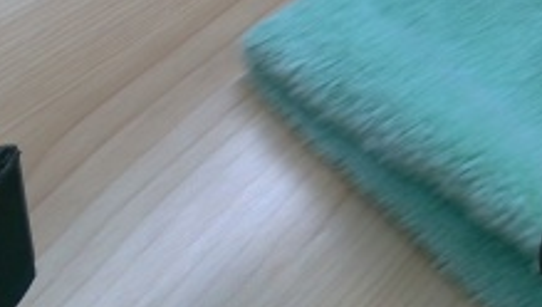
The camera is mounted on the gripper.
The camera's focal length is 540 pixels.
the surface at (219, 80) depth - 0.176 meters
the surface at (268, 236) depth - 0.151 meters
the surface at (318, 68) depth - 0.157 meters
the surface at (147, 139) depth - 0.163 meters
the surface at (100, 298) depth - 0.138 meters
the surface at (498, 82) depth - 0.166 meters
